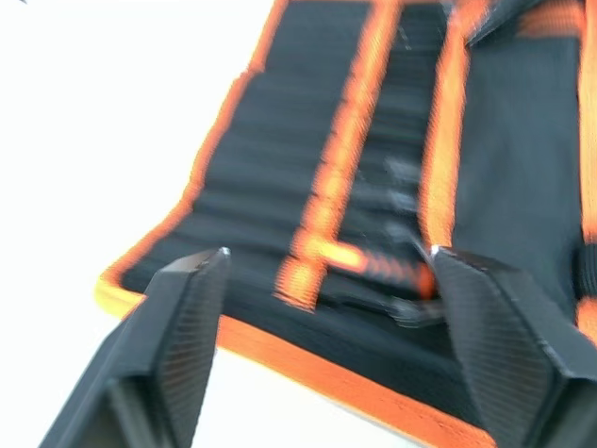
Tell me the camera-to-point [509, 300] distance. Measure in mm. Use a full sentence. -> Relative to the camera, point [509, 300] sits at a depth of 65 mm.
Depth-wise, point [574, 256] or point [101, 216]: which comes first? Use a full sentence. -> The nearer to the camera, of point [574, 256] and point [101, 216], is point [574, 256].
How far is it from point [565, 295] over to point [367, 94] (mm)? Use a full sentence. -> Point [367, 94] lies at a distance from point [565, 295] of about 114 mm.
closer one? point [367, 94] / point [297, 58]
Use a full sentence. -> Weighing point [367, 94] against point [297, 58] for camera distance, the nearer is point [367, 94].
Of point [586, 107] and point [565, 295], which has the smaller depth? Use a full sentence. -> From the camera's viewpoint, the closer of point [586, 107] and point [565, 295] is point [565, 295].
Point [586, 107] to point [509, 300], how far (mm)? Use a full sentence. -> A string stretched from point [586, 107] to point [509, 300] would measure 120 mm.
